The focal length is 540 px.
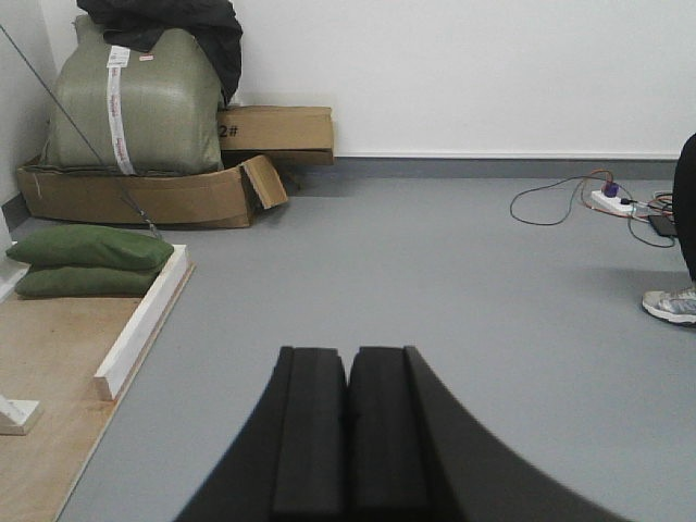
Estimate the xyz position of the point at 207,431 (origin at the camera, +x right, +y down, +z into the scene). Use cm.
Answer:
(-33.0, 44.2, 127.3)

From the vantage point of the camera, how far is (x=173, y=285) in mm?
1747

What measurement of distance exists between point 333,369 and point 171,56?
2161mm

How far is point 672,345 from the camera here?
1.548 m

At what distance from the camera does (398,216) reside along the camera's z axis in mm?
2284

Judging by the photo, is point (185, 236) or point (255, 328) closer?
point (255, 328)

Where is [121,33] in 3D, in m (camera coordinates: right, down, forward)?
(-0.868, -0.806, 2.085)

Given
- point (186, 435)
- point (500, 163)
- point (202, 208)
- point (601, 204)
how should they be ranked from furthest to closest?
1. point (500, 163)
2. point (601, 204)
3. point (202, 208)
4. point (186, 435)

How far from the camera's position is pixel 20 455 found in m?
1.196

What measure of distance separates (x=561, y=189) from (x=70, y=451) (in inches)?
86.29

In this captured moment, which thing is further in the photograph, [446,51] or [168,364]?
[446,51]

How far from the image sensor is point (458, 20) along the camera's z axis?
2297mm

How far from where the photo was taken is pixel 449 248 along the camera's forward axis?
204.2 centimetres

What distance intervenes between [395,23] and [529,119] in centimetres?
75.1

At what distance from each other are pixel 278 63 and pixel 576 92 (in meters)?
1.336

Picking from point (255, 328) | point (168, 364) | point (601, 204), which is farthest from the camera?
point (601, 204)

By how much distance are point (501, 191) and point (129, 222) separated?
5.338ft

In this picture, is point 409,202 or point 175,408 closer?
point 175,408

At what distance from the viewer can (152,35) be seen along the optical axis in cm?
208.8

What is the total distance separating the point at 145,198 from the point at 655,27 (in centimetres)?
219.6

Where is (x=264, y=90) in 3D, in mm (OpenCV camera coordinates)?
(-383, -703, 2491)

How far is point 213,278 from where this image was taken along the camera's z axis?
1858mm

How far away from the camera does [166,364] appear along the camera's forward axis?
1.475m
